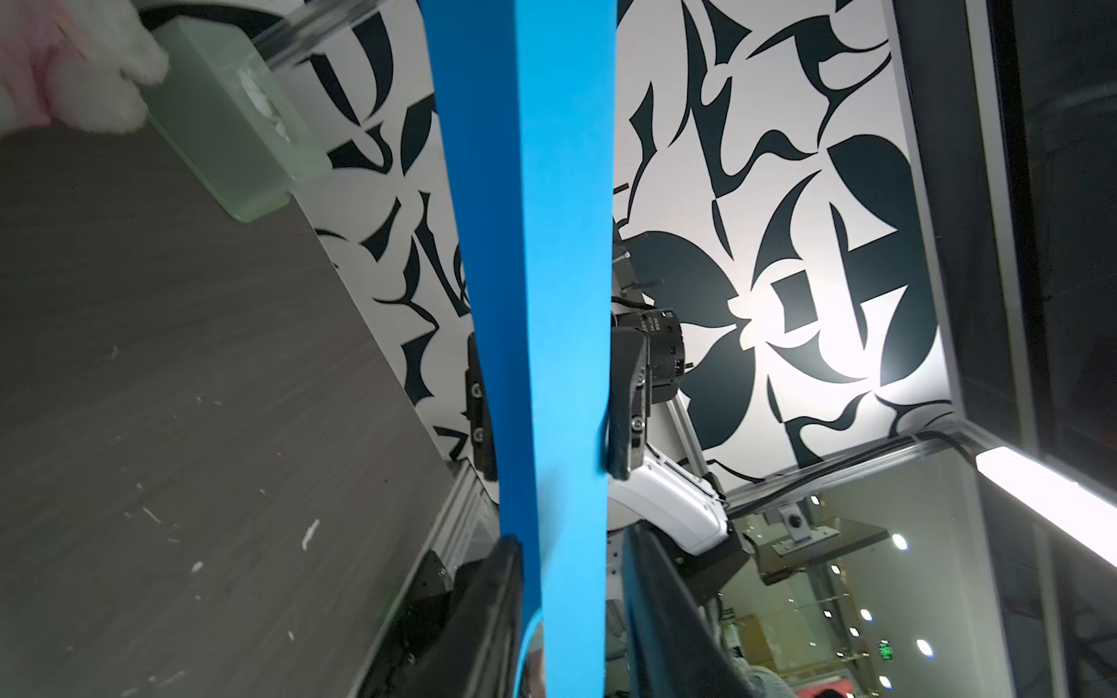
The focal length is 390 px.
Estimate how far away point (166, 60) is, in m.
0.404
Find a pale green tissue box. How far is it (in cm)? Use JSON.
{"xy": [227, 120], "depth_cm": 46.0}
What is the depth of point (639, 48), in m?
0.612
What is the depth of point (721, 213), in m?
0.667
